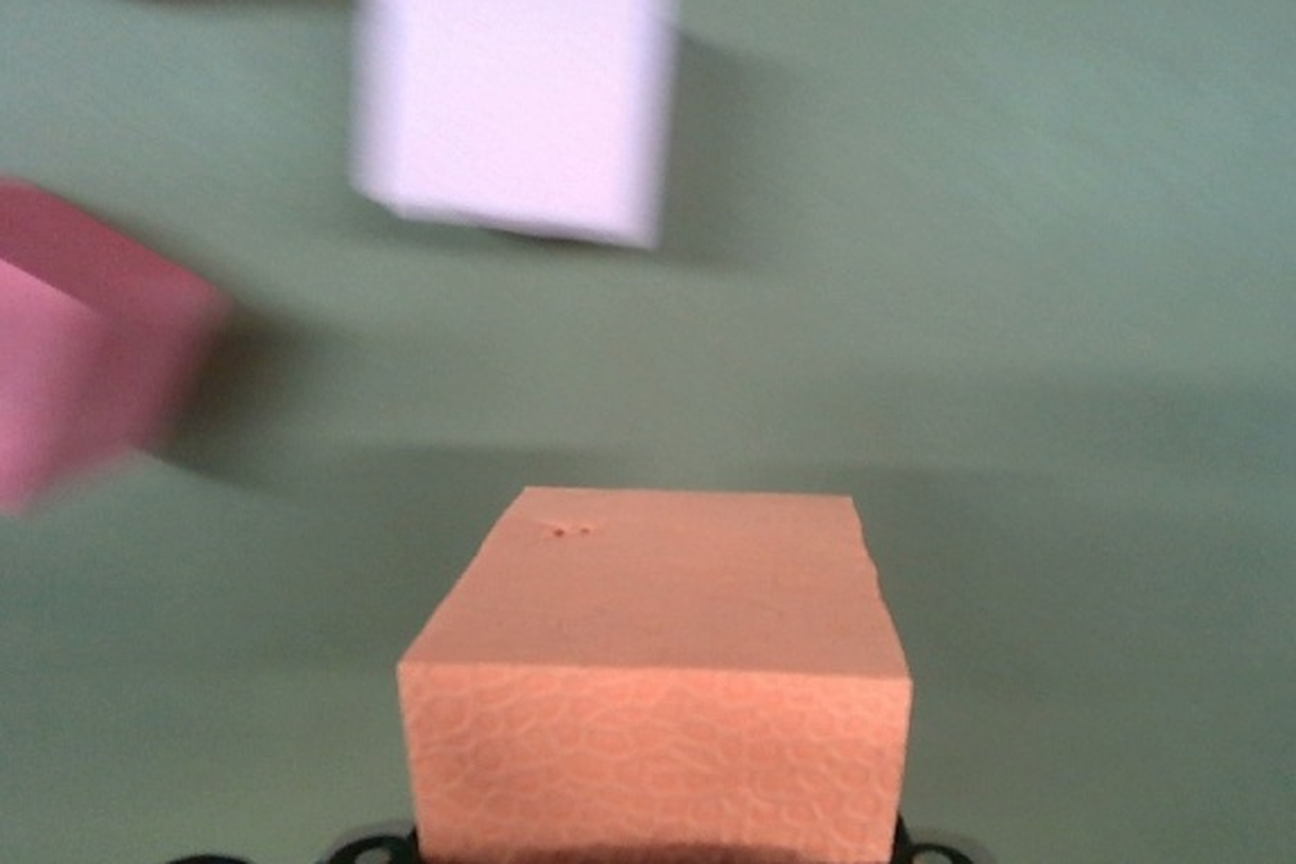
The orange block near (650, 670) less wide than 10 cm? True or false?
true
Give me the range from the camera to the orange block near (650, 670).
10.4 cm
